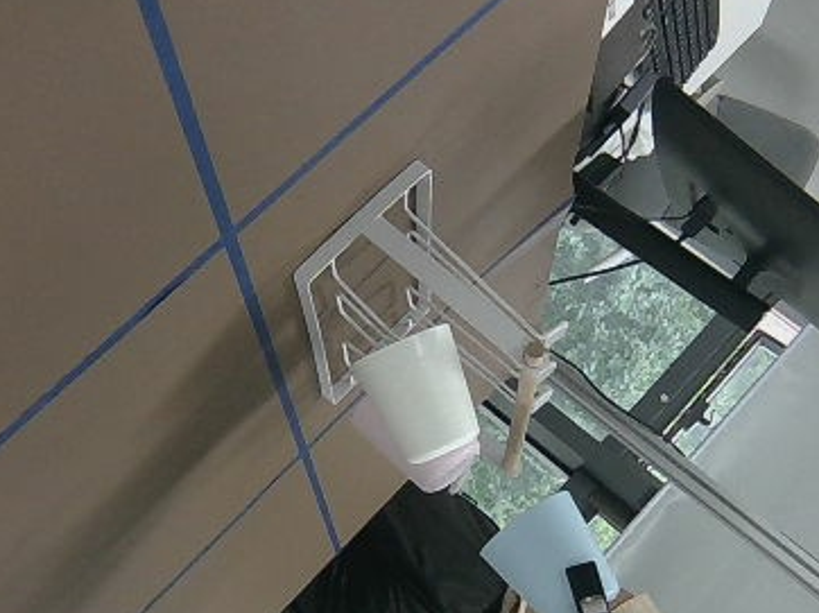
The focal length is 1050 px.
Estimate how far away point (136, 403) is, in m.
0.69
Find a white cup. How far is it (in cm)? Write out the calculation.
Location: (412, 376)
Opposite edges: (398, 343), (446, 453)
Size in the image = √((446 − 398)² + (453 − 343)²) = 120 px
Real size ≈ 8.3 cm
Depth = focal length × real size / size in the image = 1050 × 8.3 / 120 = 72.6 cm
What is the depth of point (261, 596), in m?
1.22
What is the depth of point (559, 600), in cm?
77.6
